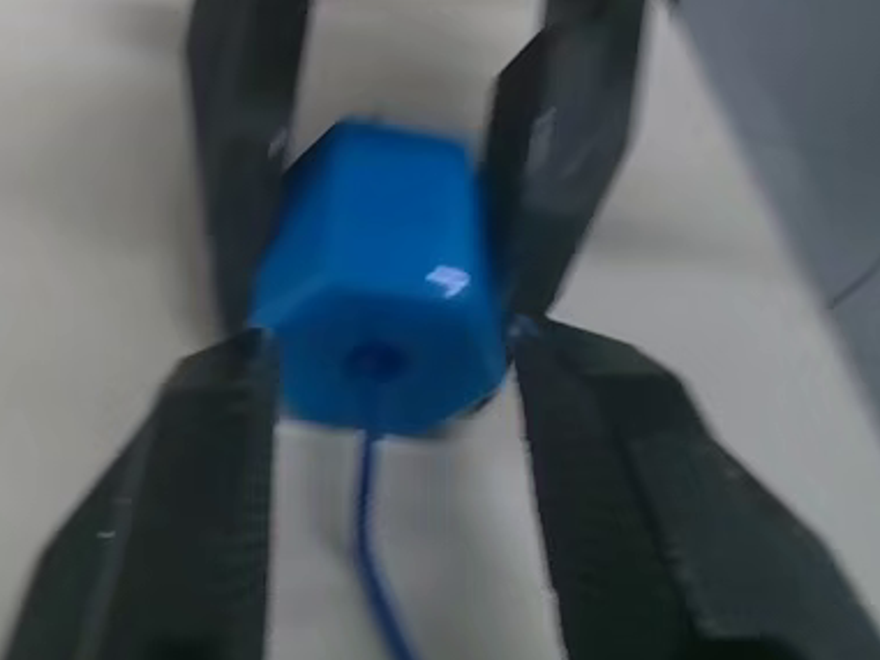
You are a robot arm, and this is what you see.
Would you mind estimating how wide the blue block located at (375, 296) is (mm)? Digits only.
28

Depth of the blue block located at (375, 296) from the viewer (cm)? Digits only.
10.5

